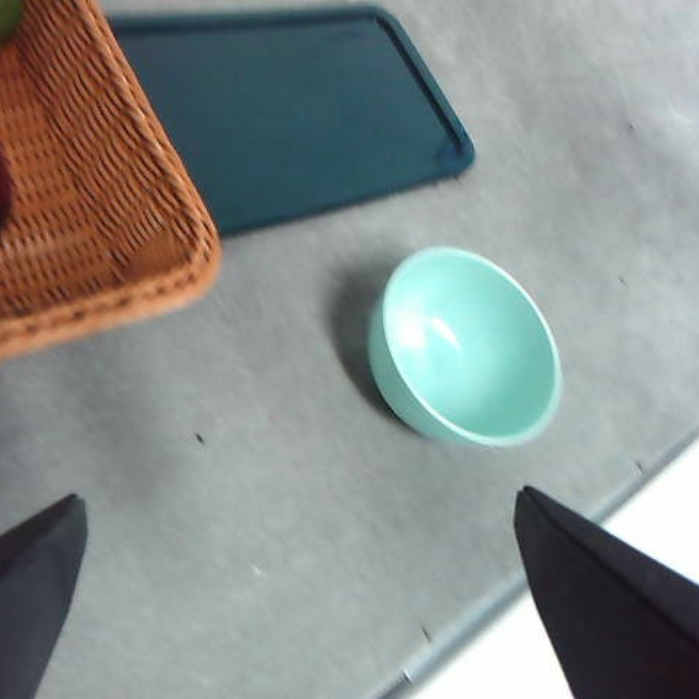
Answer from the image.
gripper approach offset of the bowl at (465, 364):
30 cm
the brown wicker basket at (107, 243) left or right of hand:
left
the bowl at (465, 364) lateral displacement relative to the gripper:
10 cm to the right
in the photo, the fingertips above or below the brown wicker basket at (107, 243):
below
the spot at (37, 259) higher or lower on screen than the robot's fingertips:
higher
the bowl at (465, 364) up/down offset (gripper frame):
9 cm down
